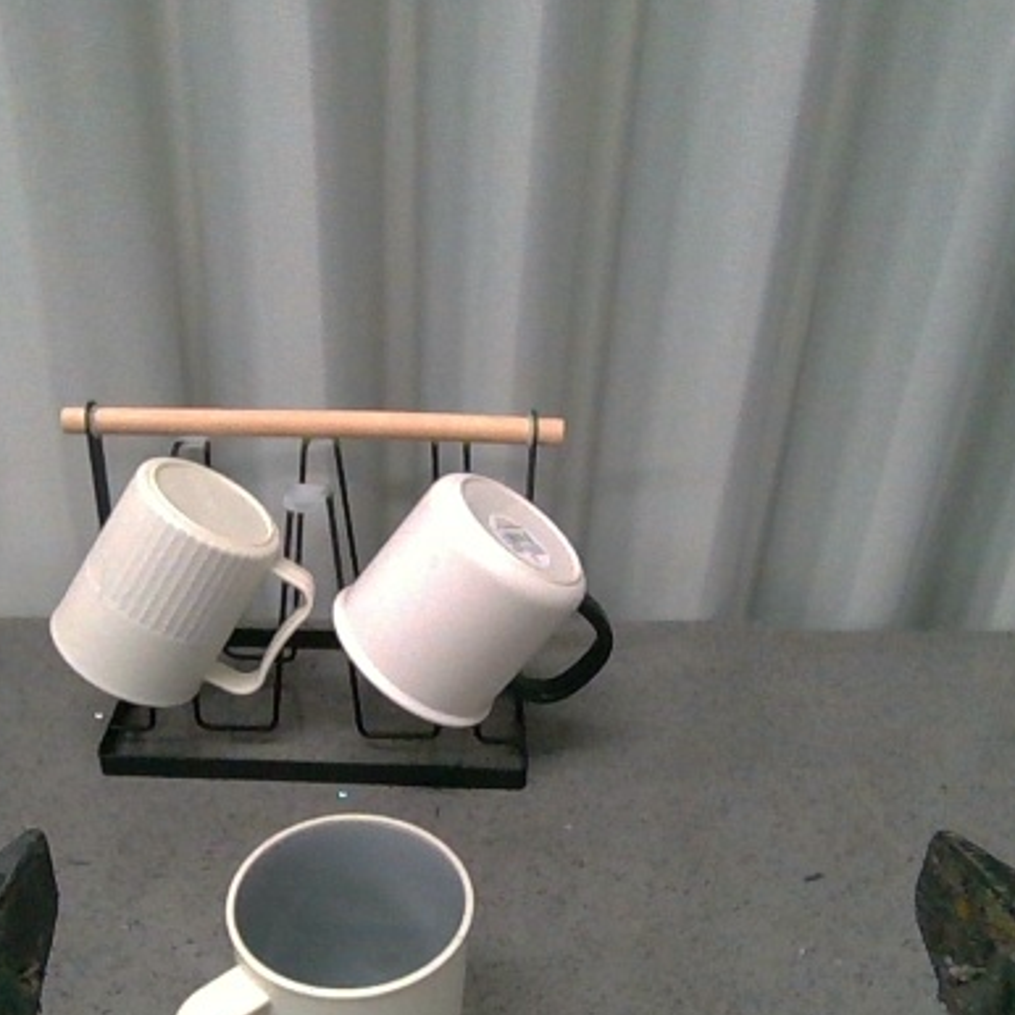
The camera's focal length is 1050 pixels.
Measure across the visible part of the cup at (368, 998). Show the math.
Physical span ≈ 8.2 cm
Edge pixels: (211, 981), (457, 1008)
Span in the image = √((457 - 211)² + (1008 - 981)²) = 247 px
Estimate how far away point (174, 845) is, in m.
0.509
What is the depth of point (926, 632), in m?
0.699
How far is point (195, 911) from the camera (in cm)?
47.2
